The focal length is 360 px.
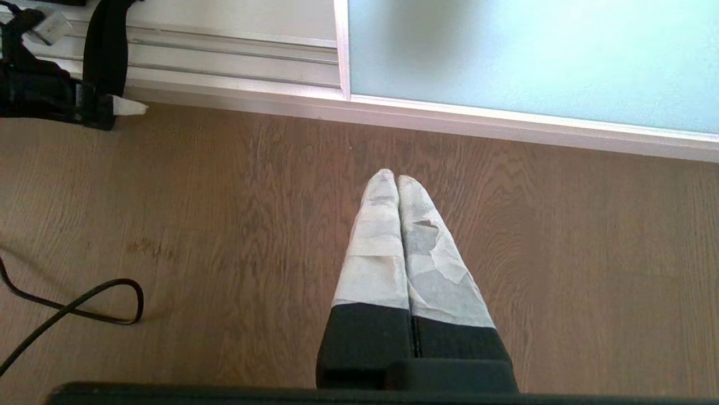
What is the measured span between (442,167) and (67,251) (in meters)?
0.680

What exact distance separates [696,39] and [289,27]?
21.38 inches

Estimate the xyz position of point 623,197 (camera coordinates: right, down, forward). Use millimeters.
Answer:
(506, -14, 692)

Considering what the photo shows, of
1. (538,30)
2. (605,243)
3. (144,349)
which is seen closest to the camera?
(538,30)

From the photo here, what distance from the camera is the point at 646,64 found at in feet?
1.399

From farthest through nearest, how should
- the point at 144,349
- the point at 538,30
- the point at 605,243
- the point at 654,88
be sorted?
the point at 605,243
the point at 144,349
the point at 654,88
the point at 538,30

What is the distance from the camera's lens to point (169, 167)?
64.6 cm

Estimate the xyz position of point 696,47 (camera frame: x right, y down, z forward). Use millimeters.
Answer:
(366, -172, 391)

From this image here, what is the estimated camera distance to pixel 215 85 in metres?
0.603

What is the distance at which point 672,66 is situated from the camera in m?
0.427

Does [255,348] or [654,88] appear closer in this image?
[654,88]

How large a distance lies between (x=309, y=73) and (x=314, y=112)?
7.1 centimetres

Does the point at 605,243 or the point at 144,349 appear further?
the point at 605,243

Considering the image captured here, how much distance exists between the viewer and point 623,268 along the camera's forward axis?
66.6 cm

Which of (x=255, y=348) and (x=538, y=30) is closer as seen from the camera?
(x=538, y=30)

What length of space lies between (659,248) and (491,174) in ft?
1.135

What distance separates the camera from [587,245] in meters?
0.671

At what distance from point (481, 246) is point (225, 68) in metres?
0.546

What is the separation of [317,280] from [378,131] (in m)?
0.297

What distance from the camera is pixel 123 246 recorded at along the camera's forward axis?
62.3 centimetres

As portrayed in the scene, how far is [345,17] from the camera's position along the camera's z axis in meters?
0.392

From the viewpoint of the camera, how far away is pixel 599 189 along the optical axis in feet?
2.273

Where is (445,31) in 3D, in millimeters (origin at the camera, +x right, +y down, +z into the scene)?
(95, -197, 409)
